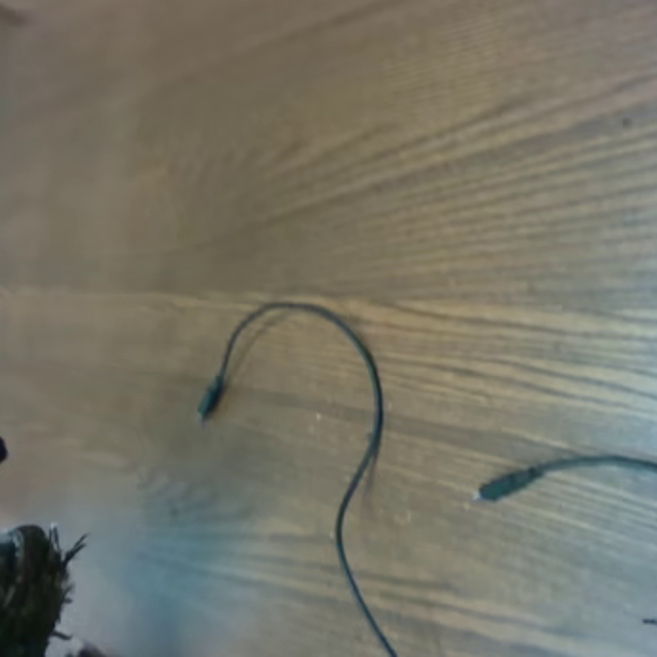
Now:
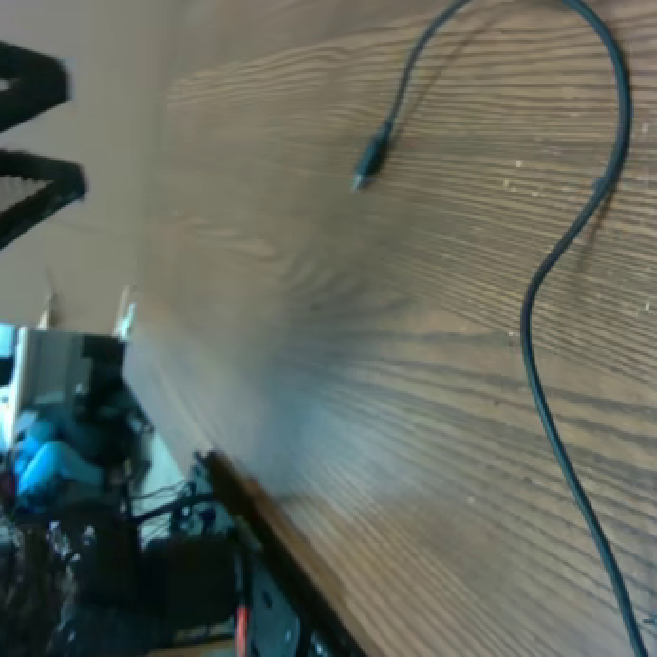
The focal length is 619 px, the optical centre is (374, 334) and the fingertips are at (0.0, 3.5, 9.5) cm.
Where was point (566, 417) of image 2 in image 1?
[375, 592]
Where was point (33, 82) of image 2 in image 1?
out of view
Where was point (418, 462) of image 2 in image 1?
[279, 634]
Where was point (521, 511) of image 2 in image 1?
out of view
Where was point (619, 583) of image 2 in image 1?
out of view
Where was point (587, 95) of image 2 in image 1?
[355, 378]
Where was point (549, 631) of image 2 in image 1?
out of view
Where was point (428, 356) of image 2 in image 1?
[275, 552]
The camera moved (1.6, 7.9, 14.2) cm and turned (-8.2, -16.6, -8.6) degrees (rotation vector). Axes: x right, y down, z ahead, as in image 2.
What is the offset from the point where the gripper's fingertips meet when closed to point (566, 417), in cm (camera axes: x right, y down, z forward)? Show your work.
Match in image 1: (375, 592)
Lens distortion: small
With the camera's turn undone = (375, 592) rotated by (8.2, 16.6, 8.6) degrees = (522, 511)
Disparity in y = 511 - 417 = 94 px
Pixels from centre = 511 - 334 = 177 px
Depth = (focal length * move down - pixels from centre * move ahead) / disparity = (619 * 7.9 - 177 * 14.2) / 94 = (4890.1 - 2513.4) / 94 = 2376.7 / 94 = 25.3 cm
Right of the camera = (x - centre x) * depth / focal length = (566 - 374) * 25.3 / 619 = 7.8 cm
Down from the camera = (y - centre y) * depth / focal length = (417 - 334) * 25.3 / 619 = 3.4 cm
Offset = (right, down, depth) - fingertips = (7.8, 3.4, 25.3) - (0.0, 3.5, 9.5) = (7.8, -0.1, 15.8) cm
Between the fingers? no
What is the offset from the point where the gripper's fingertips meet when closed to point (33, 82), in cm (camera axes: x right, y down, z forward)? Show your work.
Match in image 1: out of view, so can't triangulate
Estimated depth ~ 21.4 cm
Right of the camera = (x - centre x) * depth / focal length = (33 - 374) * 21.4 / 619 = -11.8 cm
Down from the camera = (y - centre y) * depth / focal length = (82 - 334) * 21.4 / 619 = -8.7 cm
Offset = (right, down, depth) - fingertips = (-11.8, -8.7, 21.4) - (0.0, 3.5, 9.5) = (-11.8, -12.2, 11.9) cm
Between the fingers? no
